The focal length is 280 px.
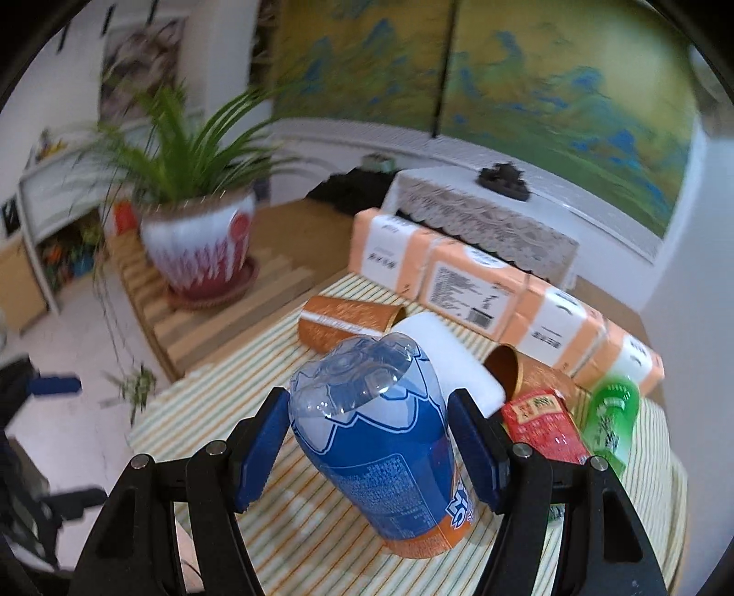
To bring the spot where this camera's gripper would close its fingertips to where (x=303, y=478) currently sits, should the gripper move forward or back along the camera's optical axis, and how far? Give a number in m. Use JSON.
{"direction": "forward", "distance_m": 0.053}

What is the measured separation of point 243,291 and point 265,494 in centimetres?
27.1

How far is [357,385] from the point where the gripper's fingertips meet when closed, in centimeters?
3.9

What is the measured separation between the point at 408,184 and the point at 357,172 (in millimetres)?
496

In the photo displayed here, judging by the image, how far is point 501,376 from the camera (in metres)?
0.22

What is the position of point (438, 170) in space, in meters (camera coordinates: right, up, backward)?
(0.310, 0.657, -1.110)

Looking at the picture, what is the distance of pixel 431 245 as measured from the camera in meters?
0.31

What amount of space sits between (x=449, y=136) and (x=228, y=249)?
156.1cm

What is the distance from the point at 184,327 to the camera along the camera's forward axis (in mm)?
310

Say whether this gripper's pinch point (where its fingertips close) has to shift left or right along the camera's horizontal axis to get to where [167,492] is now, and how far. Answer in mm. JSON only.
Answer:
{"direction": "left", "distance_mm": 60}

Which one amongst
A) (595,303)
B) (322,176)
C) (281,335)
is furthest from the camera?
(322,176)

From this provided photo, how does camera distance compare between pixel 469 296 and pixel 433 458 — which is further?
pixel 469 296

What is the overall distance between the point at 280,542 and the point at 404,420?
149mm

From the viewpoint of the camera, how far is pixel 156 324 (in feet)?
1.01

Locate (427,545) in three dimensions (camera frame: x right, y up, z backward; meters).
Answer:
(0.031, -0.122, -0.113)

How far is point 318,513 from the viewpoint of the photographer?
6.44 inches

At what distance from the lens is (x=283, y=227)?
3.994ft

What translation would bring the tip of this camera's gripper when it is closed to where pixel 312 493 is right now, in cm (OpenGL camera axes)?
(-4.2, -9.1, -4.6)

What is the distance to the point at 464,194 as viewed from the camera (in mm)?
874

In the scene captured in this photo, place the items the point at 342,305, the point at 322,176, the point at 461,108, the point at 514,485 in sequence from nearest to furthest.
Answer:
1. the point at 514,485
2. the point at 342,305
3. the point at 461,108
4. the point at 322,176

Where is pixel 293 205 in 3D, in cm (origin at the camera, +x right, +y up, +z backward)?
(-41.8, 62.8, -145.0)

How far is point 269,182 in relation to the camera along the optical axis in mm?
2285

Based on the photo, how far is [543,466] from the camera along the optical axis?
61 mm

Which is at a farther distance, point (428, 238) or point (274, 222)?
point (274, 222)

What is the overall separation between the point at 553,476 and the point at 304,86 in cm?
244.8

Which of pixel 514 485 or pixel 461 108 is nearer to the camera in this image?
pixel 514 485

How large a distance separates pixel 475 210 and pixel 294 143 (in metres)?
1.77
